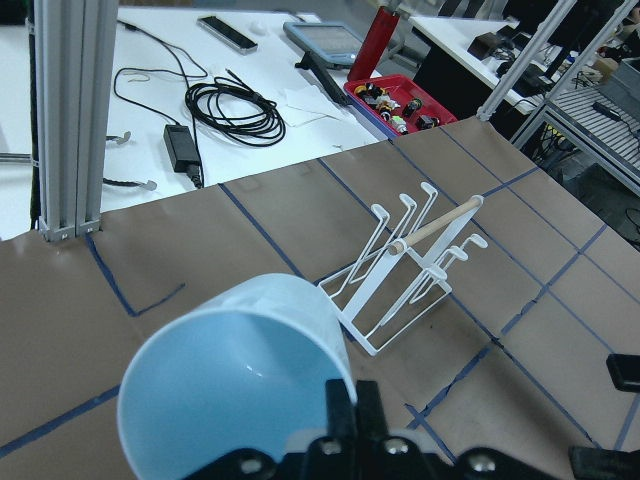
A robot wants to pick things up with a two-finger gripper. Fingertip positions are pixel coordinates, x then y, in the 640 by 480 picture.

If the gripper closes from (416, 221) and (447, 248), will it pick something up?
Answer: Yes

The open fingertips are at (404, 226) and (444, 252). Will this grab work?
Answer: Yes

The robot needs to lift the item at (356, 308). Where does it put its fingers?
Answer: [[410, 229], [419, 261]]

